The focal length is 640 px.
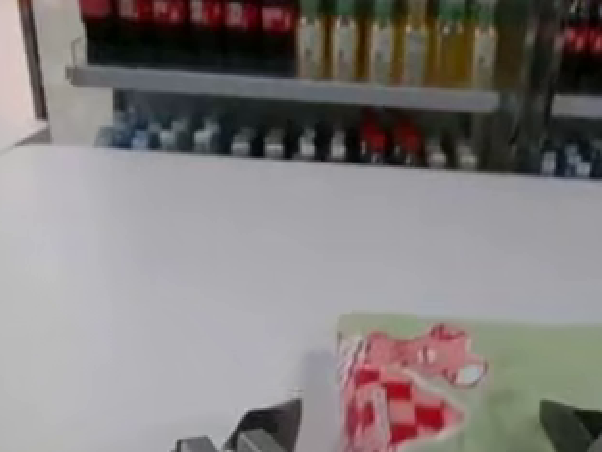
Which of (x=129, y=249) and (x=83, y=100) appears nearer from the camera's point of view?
(x=129, y=249)

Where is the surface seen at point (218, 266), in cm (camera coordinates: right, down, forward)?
(-4.8, 2.5, 39.0)

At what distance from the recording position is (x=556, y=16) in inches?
46.60

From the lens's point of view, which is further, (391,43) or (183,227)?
(391,43)

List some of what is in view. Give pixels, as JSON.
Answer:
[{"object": "graphic", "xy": [412, 381]}]

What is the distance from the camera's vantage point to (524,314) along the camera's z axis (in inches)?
13.62

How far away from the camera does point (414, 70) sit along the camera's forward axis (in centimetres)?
135.5

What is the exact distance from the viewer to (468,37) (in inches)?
52.43

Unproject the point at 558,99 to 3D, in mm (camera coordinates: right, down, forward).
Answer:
(559, -276, 1330)

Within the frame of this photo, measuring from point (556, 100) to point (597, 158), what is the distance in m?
0.22

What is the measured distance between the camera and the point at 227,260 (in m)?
0.40

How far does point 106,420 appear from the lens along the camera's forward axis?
0.27m

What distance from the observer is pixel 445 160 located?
1.49 meters

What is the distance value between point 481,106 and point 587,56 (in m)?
0.25

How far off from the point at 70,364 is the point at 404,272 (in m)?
0.19

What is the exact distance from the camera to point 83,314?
34.1 cm

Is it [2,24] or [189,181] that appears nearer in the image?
[189,181]

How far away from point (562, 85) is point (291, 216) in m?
1.10
